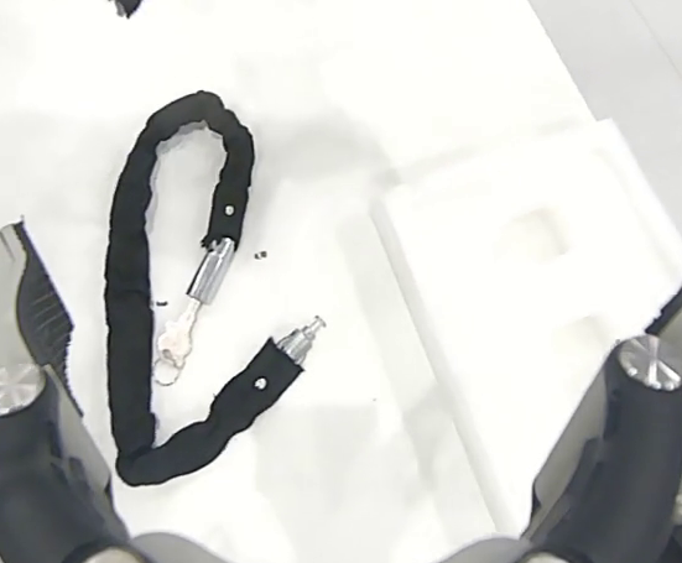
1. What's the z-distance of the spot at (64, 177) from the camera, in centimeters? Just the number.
46.7
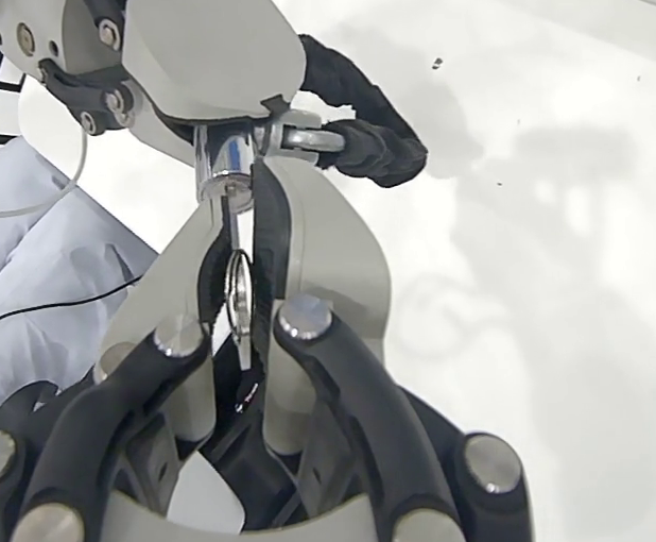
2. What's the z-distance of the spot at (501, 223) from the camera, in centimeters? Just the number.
40.7
